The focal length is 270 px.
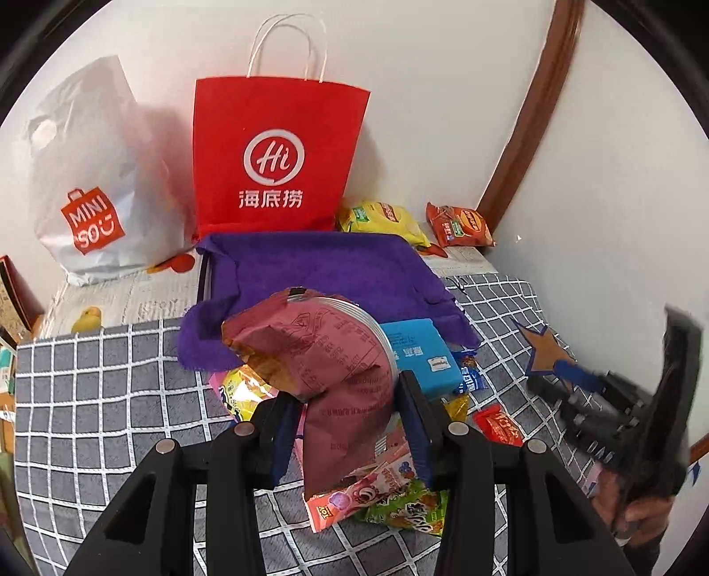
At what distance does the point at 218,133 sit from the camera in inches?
10.43

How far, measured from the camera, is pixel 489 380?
328mm

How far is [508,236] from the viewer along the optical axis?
0.641 metres

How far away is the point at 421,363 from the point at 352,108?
331 mm

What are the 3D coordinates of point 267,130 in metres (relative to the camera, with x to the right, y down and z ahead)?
(-0.107, -0.231, 0.287)

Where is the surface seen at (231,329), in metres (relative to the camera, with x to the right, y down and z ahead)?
(-0.045, 0.008, 0.097)

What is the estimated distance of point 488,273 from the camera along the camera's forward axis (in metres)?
0.540

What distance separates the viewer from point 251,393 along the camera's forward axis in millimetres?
192

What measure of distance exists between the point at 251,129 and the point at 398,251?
1.011 feet

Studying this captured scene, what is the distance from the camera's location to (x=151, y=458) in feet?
0.178

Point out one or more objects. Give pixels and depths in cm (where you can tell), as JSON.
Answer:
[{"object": "green packet", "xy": [412, 510], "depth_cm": 16.4}, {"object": "white plastic bag", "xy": [93, 177]}, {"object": "pink candy packet", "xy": [355, 496], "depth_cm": 17.7}, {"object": "dark pink snack bag", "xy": [324, 359], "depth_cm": 9.0}, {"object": "red paper bag", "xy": [275, 160], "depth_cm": 32.6}]

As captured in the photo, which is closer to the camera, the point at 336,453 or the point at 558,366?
the point at 336,453

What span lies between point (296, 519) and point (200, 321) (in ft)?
0.702

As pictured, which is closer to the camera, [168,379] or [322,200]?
[168,379]

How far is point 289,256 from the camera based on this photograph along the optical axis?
0.413 m

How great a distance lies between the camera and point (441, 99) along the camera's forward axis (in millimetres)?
405

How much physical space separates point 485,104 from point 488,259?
1.451 ft

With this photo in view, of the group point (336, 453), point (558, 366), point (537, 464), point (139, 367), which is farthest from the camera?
point (139, 367)
